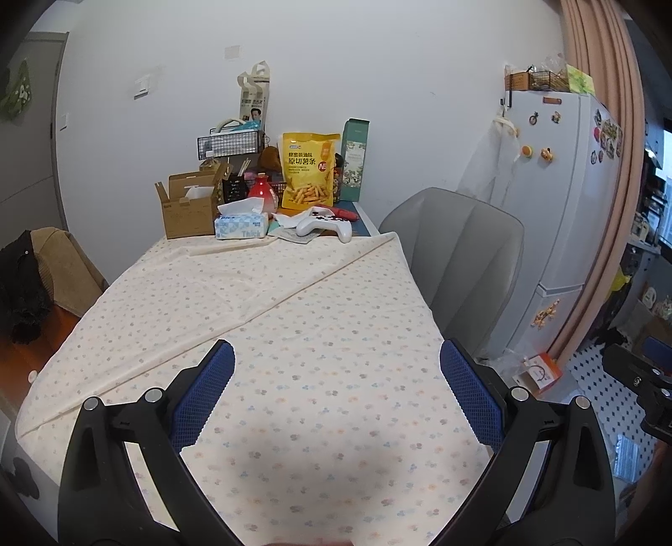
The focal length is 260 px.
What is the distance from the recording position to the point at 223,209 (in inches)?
25.25

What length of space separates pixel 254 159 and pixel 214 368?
1.009 metres

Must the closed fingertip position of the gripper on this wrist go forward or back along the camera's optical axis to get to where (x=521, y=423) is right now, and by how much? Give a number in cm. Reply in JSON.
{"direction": "back", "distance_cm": 8.1}

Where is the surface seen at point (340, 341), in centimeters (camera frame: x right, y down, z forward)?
(0.8, 10.9, 38.2)

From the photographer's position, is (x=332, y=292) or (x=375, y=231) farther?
(x=375, y=231)

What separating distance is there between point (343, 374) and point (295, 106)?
1.031 m

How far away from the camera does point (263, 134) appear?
92.6 cm

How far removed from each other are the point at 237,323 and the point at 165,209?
478 mm

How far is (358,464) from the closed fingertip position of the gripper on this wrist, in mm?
194

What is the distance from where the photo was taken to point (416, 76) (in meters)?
0.883

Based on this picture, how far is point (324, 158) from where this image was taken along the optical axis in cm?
85.5

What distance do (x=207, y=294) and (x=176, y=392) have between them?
0.431 meters

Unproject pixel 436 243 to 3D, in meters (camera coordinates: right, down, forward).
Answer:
(0.310, -0.078, 0.756)

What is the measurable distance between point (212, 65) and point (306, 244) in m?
0.943

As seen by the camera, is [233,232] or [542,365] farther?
[542,365]

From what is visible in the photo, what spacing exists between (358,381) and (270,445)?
143 millimetres

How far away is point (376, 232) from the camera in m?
0.793

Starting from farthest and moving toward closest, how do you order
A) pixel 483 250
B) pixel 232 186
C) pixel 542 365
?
pixel 542 365
pixel 232 186
pixel 483 250

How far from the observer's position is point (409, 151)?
3.479ft

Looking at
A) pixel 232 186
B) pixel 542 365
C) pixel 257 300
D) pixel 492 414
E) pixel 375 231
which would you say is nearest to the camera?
pixel 492 414

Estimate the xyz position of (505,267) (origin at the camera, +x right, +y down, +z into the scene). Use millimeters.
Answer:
(415, -3, 536)

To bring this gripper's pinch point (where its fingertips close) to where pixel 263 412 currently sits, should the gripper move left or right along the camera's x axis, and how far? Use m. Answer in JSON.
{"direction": "left", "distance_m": 0.086}

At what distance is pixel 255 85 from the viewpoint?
76.1 cm

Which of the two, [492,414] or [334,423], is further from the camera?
[334,423]

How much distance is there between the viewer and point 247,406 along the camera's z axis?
0.269 meters

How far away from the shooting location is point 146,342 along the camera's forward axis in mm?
324

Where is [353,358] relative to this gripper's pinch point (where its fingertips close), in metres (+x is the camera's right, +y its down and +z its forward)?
(0.026, 0.093, 0.222)
